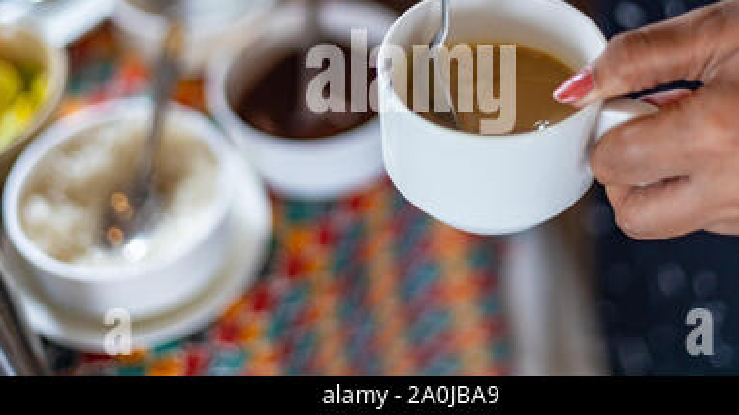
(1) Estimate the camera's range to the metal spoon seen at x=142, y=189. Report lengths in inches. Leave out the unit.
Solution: 29.9
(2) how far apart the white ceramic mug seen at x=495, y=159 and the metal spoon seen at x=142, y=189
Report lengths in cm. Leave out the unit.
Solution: 28.6
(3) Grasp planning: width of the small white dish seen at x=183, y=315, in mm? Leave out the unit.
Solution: 128
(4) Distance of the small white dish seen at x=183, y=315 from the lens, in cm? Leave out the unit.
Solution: 76.0
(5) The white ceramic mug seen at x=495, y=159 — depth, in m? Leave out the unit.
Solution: 0.526
